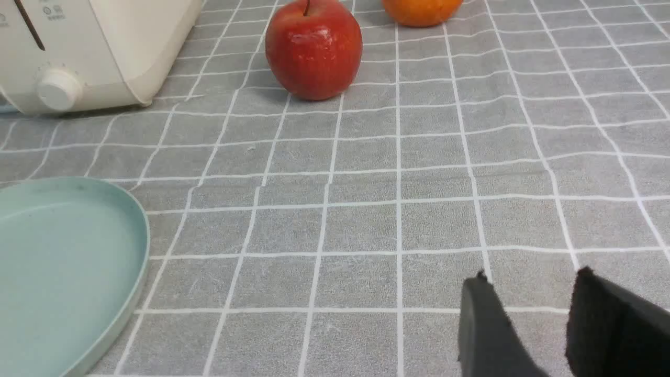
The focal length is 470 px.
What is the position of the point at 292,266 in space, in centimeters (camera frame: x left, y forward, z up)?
(3.1, 28.0, -4.1)

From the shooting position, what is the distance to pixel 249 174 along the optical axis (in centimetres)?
34.7

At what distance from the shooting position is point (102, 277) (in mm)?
281

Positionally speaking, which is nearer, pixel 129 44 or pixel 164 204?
pixel 164 204

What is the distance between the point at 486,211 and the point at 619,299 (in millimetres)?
201

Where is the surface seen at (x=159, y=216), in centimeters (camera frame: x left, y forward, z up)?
(12.6, 32.5, -1.3)

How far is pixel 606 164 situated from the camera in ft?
1.020

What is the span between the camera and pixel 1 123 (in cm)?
43.4

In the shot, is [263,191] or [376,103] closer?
[263,191]

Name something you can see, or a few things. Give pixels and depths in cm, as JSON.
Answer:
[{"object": "plate", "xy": [63, 261], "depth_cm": 29.2}]

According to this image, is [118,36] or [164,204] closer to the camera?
[164,204]

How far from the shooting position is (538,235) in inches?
10.83

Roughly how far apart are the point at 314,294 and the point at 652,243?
0.615 ft

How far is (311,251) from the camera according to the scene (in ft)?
0.939

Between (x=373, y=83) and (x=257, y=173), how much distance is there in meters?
0.143

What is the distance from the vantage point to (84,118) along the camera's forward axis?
1.382ft

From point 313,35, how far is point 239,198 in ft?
0.456

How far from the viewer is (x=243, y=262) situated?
0.286m
